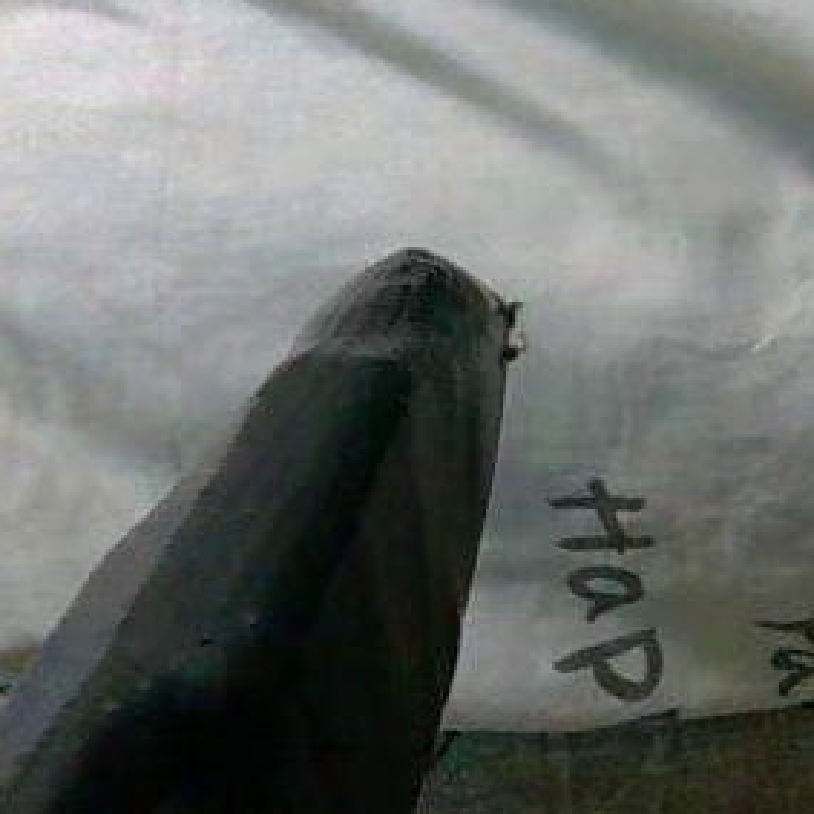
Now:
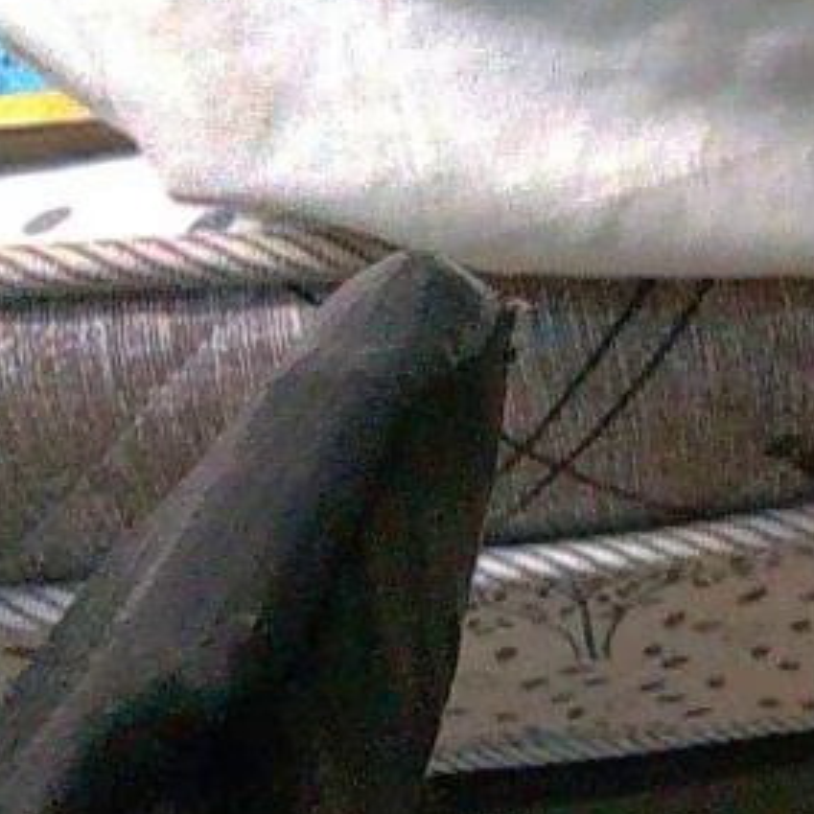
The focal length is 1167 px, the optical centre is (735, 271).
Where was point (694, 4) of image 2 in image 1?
hidden
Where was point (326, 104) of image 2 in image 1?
hidden
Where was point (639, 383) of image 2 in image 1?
hidden
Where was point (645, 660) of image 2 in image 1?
out of view
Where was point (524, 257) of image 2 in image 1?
hidden
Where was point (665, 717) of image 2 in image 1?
out of view
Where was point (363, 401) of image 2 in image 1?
on the gripper
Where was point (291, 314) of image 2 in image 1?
hidden
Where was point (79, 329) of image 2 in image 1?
out of view
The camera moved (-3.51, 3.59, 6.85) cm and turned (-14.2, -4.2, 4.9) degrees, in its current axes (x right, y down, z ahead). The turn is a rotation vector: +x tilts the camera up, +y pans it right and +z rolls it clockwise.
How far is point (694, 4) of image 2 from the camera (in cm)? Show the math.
In image 1: hidden, so can't triangulate
Estimated depth ~ 15.9 cm
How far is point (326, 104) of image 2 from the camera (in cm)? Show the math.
In image 1: hidden, so can't triangulate
Estimated depth ~ 16.0 cm
